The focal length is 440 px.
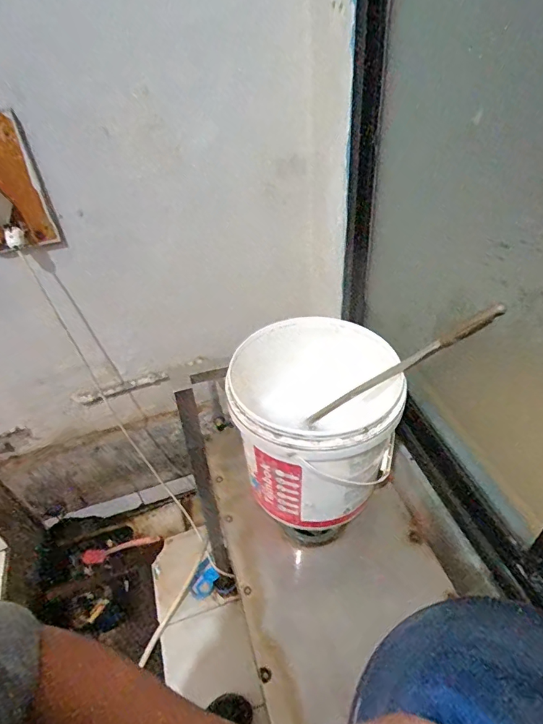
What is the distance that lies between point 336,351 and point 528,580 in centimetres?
51.1

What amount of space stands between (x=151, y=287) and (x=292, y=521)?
750 millimetres

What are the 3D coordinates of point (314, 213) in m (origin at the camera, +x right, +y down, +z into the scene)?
(0.128, -0.442, 1.315)

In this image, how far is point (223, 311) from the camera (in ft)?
4.624

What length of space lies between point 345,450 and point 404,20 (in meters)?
0.731

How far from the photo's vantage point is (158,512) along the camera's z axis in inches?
66.22

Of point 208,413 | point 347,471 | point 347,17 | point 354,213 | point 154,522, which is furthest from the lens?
point 154,522

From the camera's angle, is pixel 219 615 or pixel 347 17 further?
pixel 219 615

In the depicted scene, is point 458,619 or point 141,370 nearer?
point 458,619

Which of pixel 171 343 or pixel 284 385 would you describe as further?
pixel 171 343

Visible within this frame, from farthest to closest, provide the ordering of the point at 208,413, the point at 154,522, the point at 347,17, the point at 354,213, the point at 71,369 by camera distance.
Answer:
1. the point at 154,522
2. the point at 208,413
3. the point at 71,369
4. the point at 354,213
5. the point at 347,17

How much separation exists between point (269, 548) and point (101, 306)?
31.08 inches

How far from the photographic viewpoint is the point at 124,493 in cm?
161.6

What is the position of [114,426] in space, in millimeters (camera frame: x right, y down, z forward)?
(-507, 208, 1423)

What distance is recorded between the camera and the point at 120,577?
1608 millimetres

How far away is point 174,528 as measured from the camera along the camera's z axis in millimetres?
1638

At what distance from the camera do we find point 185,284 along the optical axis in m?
1.300

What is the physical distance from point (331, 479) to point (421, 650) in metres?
0.347

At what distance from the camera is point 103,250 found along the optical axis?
1.137 meters

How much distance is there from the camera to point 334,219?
1.348 m

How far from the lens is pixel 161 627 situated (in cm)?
138.1

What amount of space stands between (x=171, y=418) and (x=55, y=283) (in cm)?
56.4

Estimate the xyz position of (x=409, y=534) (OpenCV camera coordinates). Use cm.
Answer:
(26.6, 33.3, 85.5)
